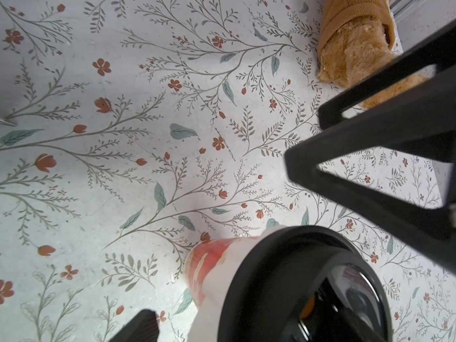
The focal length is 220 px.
Question: Robot, how far forward along the tool axis is the brown plush toy seen at [355, 43] from your fingertips? Report lengths in meters. No need to be exact. Digits only.
Answer: 0.29

Question: Estimate how far the brown plush toy seen at [355, 43] sits to the left or right of the gripper tips. Report lengths in meters. No need to be exact.
Answer: right: 0.14

Question: by how far is the brown plush toy seen at [355, 43] above or below the gripper axis in the wrist cam image
Report lengths in meters. No need to be exact.
Answer: up: 0.12

